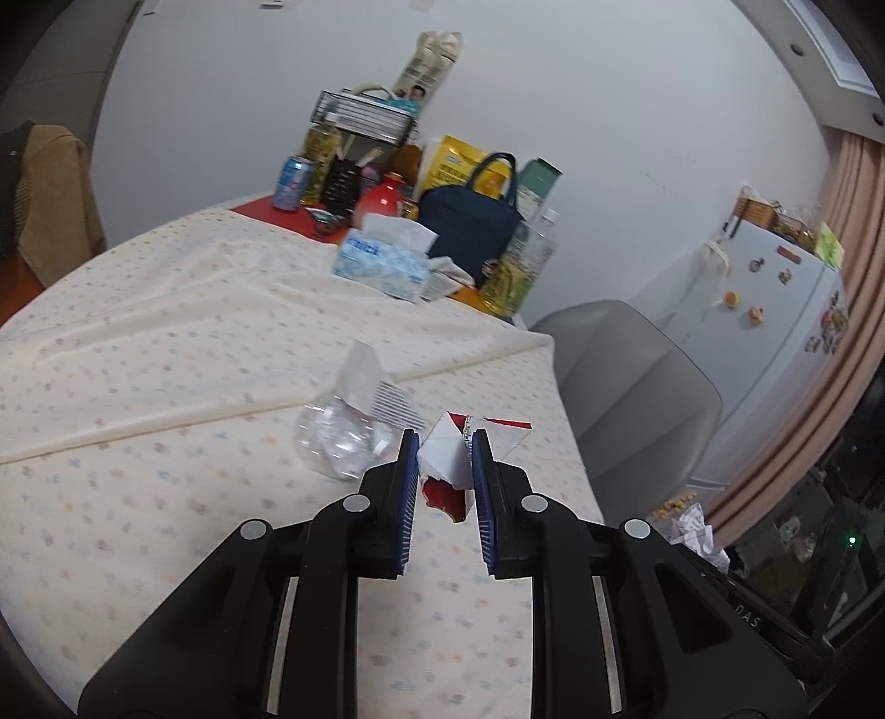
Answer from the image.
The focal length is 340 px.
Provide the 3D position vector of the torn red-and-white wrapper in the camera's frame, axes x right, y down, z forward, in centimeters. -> (0.1, 3.9, 12.7)
